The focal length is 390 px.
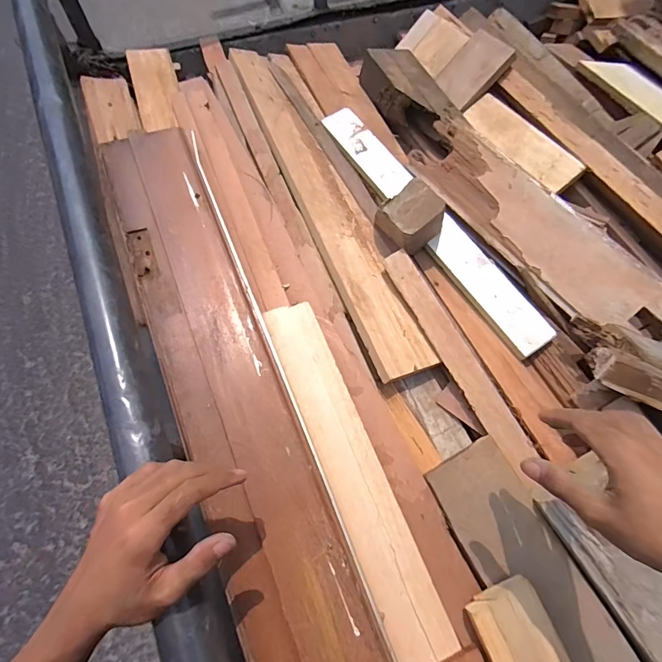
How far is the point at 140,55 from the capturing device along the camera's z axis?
0.74 m

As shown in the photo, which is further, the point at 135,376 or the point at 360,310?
the point at 360,310

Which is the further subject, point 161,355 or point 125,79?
point 125,79

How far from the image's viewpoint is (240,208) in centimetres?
60.4

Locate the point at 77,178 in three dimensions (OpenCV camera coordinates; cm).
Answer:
(-28.8, -17.4, 44.4)

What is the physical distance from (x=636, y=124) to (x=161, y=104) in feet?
2.94

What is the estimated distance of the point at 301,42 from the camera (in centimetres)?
85.1

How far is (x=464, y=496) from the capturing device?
1.545 feet

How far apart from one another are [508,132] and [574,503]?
0.68 m

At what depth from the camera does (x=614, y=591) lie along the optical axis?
0.42 meters

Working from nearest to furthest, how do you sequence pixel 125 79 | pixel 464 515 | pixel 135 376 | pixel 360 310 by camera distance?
pixel 135 376
pixel 464 515
pixel 360 310
pixel 125 79

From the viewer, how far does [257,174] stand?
2.124 ft

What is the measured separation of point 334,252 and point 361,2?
2.293 ft

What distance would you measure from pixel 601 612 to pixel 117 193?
81.1cm

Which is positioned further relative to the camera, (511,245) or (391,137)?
(391,137)

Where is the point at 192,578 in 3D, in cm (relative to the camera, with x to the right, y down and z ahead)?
(-9.6, 17.2, 27.2)

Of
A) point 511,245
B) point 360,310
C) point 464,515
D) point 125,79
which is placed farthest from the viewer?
point 125,79

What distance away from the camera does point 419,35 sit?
835 millimetres

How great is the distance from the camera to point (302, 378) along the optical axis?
0.51 metres

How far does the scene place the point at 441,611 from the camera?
0.43 metres

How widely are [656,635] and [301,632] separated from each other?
1.255 feet

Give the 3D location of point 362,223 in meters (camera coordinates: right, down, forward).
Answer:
(0.053, -0.182, 0.648)

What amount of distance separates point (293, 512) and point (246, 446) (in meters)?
0.09
